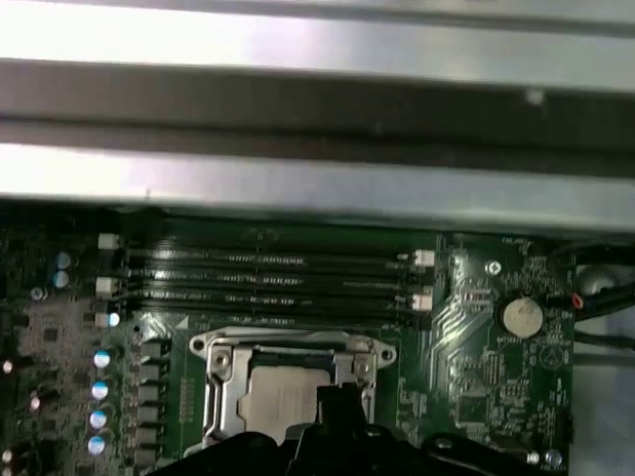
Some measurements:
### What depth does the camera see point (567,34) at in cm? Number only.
23.8

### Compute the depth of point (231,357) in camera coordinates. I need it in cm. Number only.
19.6

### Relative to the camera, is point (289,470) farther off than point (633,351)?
no

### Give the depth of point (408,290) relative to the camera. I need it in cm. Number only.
19.6

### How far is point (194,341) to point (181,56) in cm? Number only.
15.9

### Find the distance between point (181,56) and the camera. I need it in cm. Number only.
23.3

